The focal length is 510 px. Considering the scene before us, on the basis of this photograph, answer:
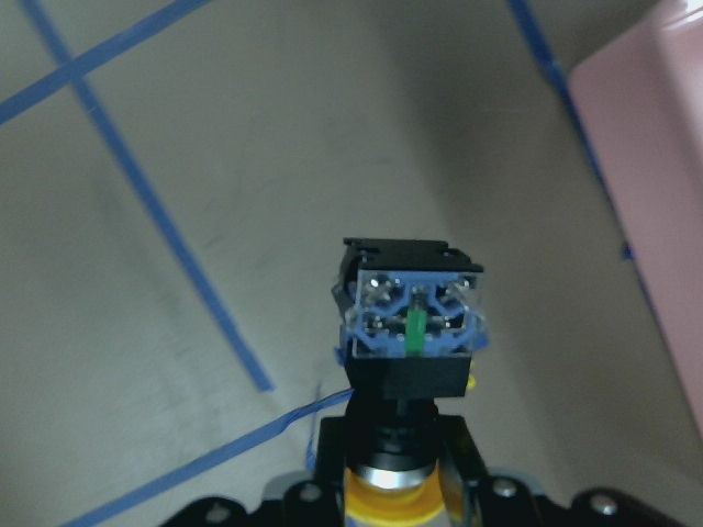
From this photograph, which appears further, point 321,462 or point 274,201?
point 274,201

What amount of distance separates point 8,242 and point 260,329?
15.4 centimetres

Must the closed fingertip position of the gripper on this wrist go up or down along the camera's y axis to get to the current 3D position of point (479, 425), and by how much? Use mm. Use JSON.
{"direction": "down", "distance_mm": 43}

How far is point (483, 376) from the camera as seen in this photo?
316mm

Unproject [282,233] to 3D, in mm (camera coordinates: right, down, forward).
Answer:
(-41, -19, 298)

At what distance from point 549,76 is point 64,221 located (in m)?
0.290

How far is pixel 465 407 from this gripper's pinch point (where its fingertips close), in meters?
0.172

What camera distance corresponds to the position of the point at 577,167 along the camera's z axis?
297mm

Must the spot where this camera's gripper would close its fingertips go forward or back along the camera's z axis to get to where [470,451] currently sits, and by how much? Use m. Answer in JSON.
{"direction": "back", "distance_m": 0.026}

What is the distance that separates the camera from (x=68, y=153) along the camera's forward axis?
287 mm

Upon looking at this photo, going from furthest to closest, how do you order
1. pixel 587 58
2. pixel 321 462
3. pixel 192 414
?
pixel 192 414
pixel 587 58
pixel 321 462

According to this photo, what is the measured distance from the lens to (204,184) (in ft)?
0.960

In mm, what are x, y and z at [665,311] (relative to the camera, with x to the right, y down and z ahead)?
(183, 27, 299)

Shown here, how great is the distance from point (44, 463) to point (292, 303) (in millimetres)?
187

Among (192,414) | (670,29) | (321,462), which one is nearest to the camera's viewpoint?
(321,462)

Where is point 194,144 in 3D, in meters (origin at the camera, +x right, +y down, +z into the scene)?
(-0.089, -0.069, 0.289)

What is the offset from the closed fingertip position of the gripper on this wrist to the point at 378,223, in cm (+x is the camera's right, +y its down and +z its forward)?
(0.3, -8.2, 13.8)

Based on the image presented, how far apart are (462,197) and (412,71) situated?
3.00 inches

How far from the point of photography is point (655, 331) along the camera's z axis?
1.032 feet

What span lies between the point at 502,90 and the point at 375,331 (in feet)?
0.688

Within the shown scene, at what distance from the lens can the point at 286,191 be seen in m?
0.294

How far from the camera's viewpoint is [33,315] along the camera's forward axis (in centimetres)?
30.2

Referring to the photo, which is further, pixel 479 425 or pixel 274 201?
pixel 479 425

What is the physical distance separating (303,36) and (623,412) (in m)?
0.299

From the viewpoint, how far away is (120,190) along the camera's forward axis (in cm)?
29.2

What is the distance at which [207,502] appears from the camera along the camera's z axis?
10.6 cm

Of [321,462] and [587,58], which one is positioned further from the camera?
[587,58]
